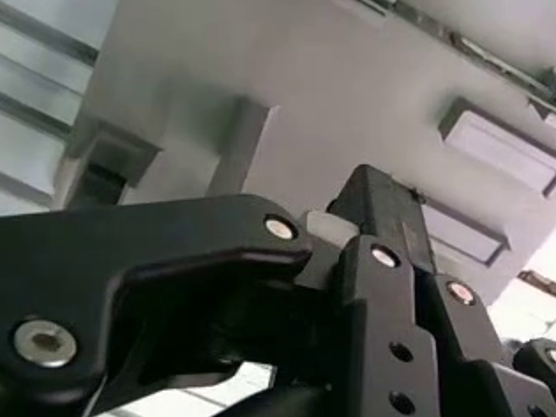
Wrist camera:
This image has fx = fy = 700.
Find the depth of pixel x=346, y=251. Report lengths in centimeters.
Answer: About 12.5 cm.
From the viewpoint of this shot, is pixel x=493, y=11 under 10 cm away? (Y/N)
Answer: N.
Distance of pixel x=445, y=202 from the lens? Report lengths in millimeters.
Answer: About 318 mm.
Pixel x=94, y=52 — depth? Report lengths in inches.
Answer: About 12.2 in.
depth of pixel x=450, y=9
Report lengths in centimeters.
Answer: About 27.7 cm.
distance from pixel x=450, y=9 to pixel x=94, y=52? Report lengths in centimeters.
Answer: About 15.2 cm.
